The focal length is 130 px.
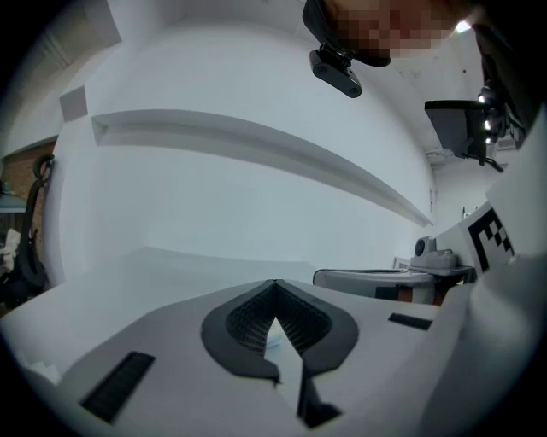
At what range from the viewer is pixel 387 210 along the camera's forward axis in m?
1.259

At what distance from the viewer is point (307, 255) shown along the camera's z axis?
90.3cm

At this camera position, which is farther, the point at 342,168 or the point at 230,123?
the point at 342,168

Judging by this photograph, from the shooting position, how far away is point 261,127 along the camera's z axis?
62.2 centimetres

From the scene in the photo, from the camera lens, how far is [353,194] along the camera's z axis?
3.423ft

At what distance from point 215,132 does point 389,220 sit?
1963 mm

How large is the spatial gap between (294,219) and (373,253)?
3.524 feet

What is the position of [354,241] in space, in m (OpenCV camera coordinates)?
(0.735, 0.213, 1.064)

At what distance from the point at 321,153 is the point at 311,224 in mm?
502

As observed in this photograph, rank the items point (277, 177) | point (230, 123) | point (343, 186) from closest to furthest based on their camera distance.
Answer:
1. point (230, 123)
2. point (277, 177)
3. point (343, 186)

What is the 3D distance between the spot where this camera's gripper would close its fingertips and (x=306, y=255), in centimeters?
85.1

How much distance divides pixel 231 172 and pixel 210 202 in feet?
0.705

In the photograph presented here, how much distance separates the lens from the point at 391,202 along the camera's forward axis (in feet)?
4.225

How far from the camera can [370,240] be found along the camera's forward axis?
115.0 cm

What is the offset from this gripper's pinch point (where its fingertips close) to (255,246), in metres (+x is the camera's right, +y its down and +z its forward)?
(-0.125, 0.117, 0.674)

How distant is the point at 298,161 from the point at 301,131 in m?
0.224

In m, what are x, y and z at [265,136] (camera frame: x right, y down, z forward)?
(-0.053, -0.500, 0.708)

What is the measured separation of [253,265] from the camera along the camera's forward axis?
2.247 feet

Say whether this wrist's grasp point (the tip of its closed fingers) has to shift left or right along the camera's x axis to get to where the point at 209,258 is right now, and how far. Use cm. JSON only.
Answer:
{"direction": "left", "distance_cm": 37.1}

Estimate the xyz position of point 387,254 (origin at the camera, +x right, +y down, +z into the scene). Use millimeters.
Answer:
(1453, 463, 1309)

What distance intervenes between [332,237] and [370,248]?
60.5 centimetres

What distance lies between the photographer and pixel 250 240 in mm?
776

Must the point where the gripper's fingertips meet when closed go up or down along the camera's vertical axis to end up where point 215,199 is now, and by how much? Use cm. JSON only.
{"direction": "up", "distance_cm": 16.6}

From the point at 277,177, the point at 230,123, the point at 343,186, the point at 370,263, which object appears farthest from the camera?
the point at 370,263

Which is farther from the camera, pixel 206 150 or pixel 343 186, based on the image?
pixel 343 186

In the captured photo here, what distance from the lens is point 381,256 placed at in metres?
1.254

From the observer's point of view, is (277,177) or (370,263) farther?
(370,263)
